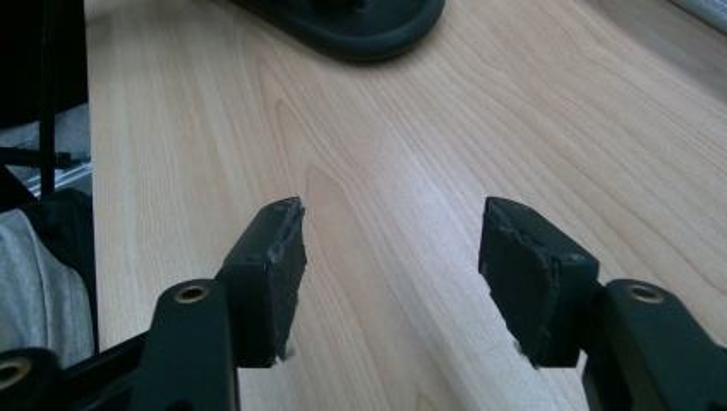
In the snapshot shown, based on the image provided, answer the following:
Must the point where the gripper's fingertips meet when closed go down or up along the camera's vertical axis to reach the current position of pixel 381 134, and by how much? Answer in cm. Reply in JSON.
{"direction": "up", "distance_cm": 4.7}

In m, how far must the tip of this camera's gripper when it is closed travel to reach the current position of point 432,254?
0.069

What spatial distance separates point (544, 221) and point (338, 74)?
7.61 inches

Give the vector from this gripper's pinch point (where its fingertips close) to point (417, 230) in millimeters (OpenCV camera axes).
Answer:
(18, 6, 70)

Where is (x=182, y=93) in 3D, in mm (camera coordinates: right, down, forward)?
(-127, -79, 261)

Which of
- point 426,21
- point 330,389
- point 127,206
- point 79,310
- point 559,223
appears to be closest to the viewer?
point 330,389

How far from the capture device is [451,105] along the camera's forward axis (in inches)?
8.63

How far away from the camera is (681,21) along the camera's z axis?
22.7cm

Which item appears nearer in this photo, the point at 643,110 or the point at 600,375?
the point at 600,375

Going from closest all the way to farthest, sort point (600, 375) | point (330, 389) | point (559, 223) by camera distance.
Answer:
1. point (600, 375)
2. point (330, 389)
3. point (559, 223)

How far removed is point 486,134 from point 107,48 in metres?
0.308

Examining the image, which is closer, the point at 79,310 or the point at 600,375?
the point at 600,375

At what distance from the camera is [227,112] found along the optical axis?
24.4cm

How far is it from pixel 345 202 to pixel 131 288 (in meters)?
0.118

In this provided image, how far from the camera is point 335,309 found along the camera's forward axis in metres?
0.169

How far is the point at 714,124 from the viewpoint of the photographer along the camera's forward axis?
18.8 cm

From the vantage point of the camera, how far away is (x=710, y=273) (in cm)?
15.4

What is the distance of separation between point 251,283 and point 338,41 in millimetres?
211

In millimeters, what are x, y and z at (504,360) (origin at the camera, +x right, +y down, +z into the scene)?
(57, 62, 149)

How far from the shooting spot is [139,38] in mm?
304

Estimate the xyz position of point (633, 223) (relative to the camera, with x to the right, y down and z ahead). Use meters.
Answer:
(0.123, 0.008, 0.169)

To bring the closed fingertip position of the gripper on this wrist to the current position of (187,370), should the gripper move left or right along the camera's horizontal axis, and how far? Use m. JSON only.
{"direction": "left", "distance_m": 0.033}

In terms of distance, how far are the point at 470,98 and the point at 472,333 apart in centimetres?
13.4

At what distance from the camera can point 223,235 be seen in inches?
7.76

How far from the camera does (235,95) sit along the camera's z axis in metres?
0.251

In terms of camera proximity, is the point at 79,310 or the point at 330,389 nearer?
the point at 330,389

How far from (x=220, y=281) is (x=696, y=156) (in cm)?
22.3
